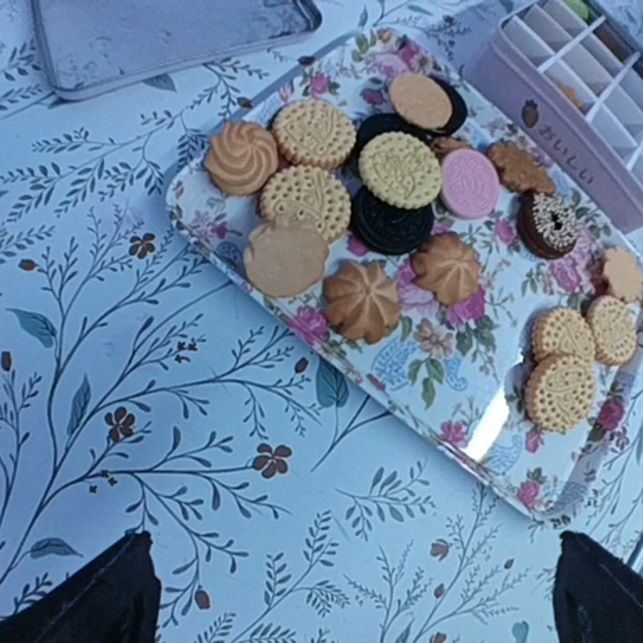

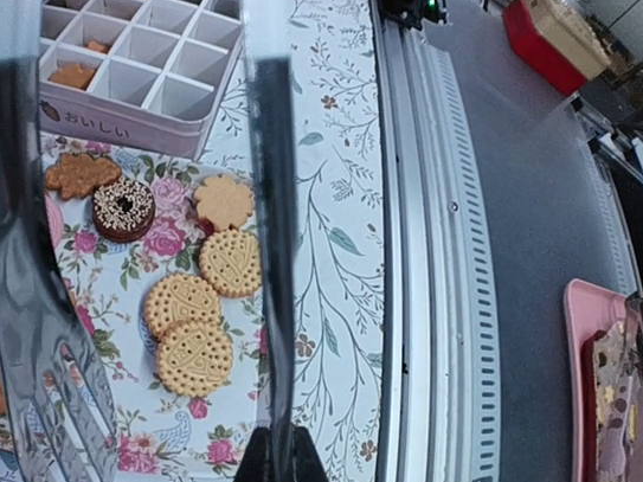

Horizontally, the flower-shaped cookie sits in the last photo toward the left.
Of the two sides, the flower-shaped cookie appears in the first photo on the right.
